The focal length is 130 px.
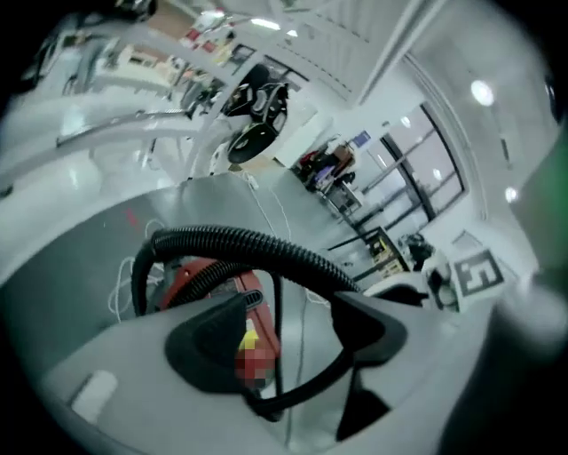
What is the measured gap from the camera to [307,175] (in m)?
3.485

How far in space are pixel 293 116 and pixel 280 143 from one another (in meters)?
0.782

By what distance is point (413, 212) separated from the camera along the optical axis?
3.677 metres

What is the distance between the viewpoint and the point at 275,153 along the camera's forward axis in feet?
10.806

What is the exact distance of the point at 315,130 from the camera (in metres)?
2.907

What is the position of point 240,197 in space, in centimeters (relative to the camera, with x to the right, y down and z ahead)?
(-45.0, -28.4, 119.0)

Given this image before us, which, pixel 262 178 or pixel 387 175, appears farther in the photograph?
pixel 387 175

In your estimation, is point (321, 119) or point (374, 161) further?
point (374, 161)

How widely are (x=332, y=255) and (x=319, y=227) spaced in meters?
0.510

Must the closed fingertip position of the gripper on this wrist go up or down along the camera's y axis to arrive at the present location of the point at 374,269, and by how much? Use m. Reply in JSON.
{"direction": "down", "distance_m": 0.318}

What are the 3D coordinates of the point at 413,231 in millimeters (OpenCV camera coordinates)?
(4643, 124, 3920)

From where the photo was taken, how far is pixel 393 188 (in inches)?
140.36

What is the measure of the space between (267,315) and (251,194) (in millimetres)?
1275

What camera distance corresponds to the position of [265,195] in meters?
1.557

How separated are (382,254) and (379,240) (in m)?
0.833

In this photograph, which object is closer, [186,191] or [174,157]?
[186,191]

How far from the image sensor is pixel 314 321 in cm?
85.8

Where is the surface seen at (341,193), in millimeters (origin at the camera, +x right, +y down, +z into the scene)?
(1571, -1039, 3766)

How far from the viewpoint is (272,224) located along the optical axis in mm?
1295

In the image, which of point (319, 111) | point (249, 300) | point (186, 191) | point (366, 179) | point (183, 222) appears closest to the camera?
point (249, 300)

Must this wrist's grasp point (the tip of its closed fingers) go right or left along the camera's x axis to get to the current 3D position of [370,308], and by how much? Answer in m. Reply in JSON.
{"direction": "right", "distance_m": 0.046}

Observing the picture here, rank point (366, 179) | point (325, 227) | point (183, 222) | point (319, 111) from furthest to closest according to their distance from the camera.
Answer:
point (366, 179) > point (319, 111) > point (325, 227) > point (183, 222)

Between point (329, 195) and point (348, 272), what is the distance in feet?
8.751

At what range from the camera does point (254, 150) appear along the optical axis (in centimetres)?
106.6

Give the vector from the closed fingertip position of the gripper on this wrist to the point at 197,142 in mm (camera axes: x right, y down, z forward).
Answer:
(-605, -616, 581)

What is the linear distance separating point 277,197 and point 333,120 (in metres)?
3.099

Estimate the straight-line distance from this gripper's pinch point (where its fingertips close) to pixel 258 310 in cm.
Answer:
20.5
